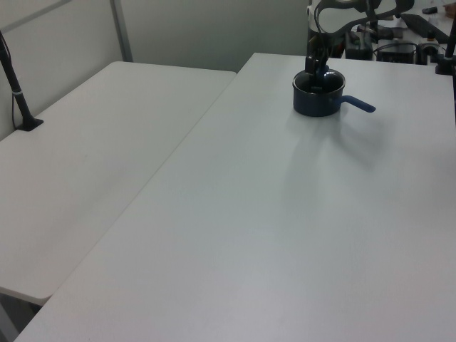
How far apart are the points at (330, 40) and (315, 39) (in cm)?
4.5
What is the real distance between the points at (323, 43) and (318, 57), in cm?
5.4
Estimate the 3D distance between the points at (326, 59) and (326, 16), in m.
0.303
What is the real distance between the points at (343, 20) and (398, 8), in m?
0.140
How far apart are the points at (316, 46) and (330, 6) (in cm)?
21.8
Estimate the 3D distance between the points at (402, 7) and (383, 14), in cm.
4.7
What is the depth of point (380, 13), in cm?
104.6
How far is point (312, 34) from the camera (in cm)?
131.6
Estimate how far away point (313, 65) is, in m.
1.349
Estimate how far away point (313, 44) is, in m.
1.332
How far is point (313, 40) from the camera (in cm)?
132.6
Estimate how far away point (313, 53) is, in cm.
134.9
